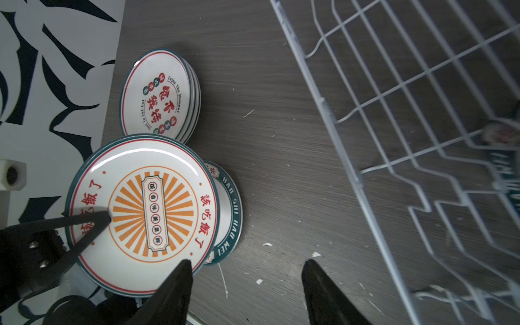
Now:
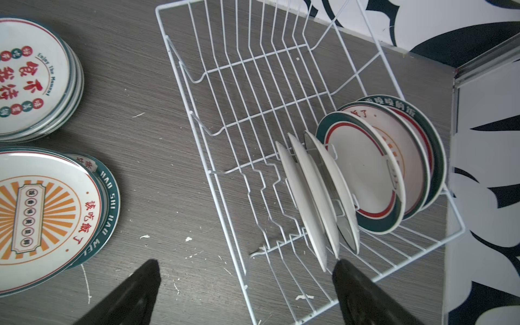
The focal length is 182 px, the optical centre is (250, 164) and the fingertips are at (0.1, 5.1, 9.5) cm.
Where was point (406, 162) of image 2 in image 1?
out of view
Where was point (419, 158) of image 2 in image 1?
out of view
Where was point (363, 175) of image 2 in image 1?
out of view
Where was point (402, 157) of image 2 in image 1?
out of view
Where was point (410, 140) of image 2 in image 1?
out of view
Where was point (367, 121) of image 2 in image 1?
out of view
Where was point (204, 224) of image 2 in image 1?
[335, 239]
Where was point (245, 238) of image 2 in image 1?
[402, 267]
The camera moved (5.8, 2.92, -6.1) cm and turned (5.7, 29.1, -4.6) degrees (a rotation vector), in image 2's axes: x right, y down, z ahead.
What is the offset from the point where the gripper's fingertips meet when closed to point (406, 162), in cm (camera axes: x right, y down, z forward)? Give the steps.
Match in image 1: out of view, so can't triangulate
Estimated depth ≈ 21.7 cm
Right of the camera = (x - centre x) * depth / focal length = (406 - 250) * 21.7 / 182 = 18.6 cm
Down from the camera = (y - centre y) * depth / focal length = (162 - 164) * 21.7 / 182 = -0.2 cm
Offset = (right, down, depth) - fingertips = (18.6, -0.2, 21.7) - (0.1, 5.1, 9.5) = (18.5, -5.3, 12.2) cm
Between the fingers? no
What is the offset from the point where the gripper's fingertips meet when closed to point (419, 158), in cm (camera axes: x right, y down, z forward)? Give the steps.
Match in image 1: out of view, so can't triangulate
Estimated depth ≈ 21.1 cm
Right of the camera = (x - centre x) * depth / focal length = (419 - 250) * 21.1 / 182 = 19.6 cm
Down from the camera = (y - centre y) * depth / focal length = (158 - 164) * 21.1 / 182 = -0.7 cm
Offset = (right, down, depth) - fingertips = (19.6, -0.7, 21.1) - (0.1, 5.1, 9.5) = (19.5, -5.8, 11.6) cm
Between the fingers? no
